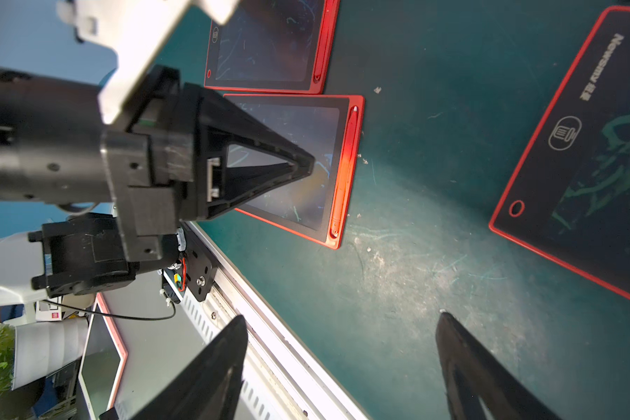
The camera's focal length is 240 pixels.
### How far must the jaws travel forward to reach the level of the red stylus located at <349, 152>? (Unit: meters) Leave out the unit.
0.166

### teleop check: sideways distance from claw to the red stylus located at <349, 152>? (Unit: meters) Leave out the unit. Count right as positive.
0.011

